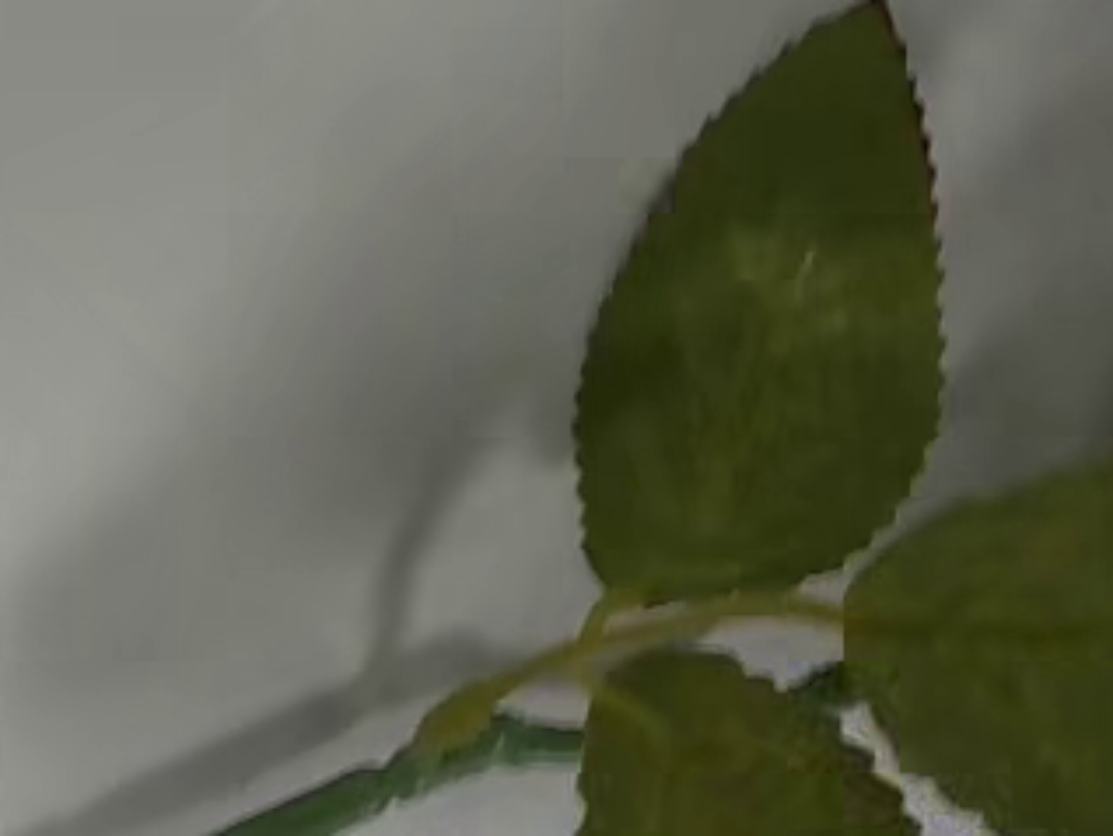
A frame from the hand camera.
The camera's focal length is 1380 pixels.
Tell me how wide the leaf at (778, 358) is. Report lengths in cm. -> About 3.3 centimeters
Give me the depth of the leaf at (778, 358). Report lengths in cm. -> About 13.2 centimeters
